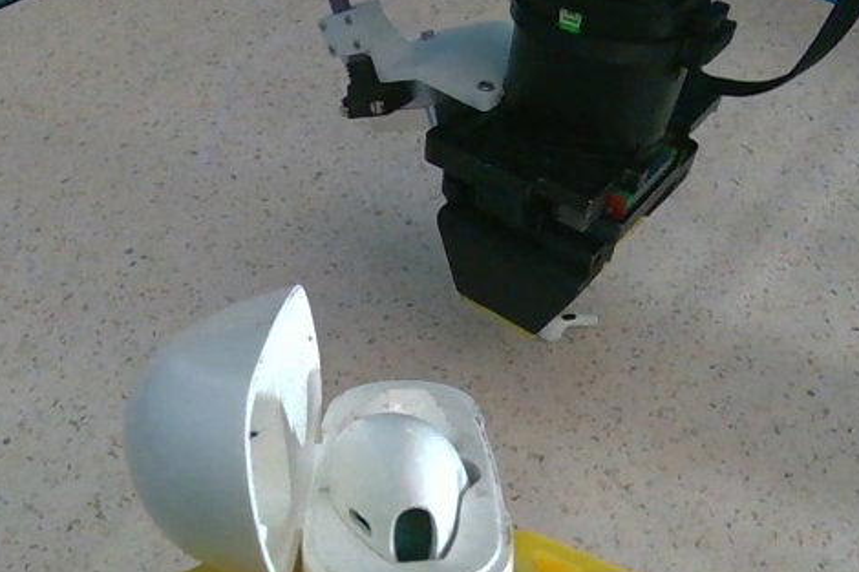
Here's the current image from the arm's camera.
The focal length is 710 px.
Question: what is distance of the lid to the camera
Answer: 62 millimetres

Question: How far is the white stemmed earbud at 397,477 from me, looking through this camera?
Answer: 67 millimetres

